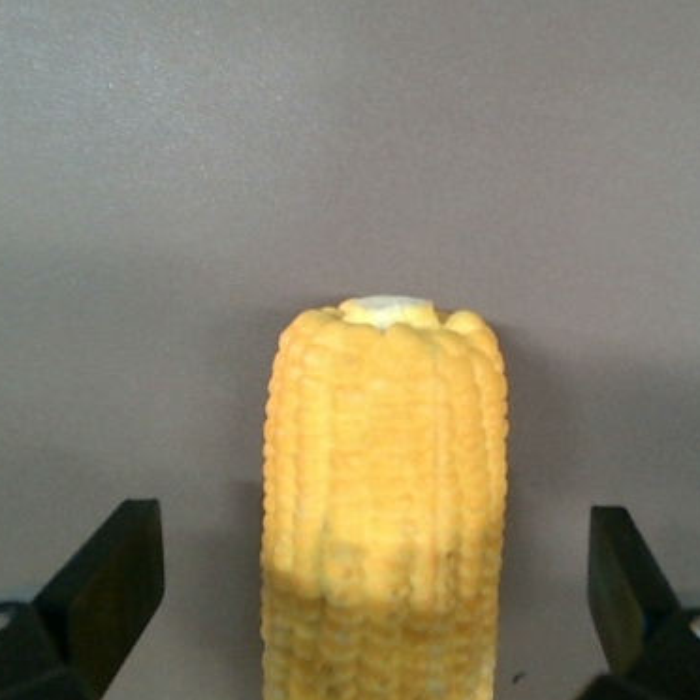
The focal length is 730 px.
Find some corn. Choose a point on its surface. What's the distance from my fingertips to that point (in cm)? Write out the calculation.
Where the fingertips would meet: pixel (382, 522), depth ≈ 16.4 cm
Corn: pixel (384, 478), depth ≈ 13.6 cm
Forward = object depth − fingertip depth = 13.6 − 16.4 = -2.8 cm
Right of the fingertips ≈ 0.2 cm
Down from the fingertips ≈ -1.8 cm
Distance = √(forward² + right² + down²) = √((-2.8)² + 0.2² + (-1.8)²) = 3.3 cm
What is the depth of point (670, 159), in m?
0.175
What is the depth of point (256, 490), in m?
0.182
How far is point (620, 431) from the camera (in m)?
0.178
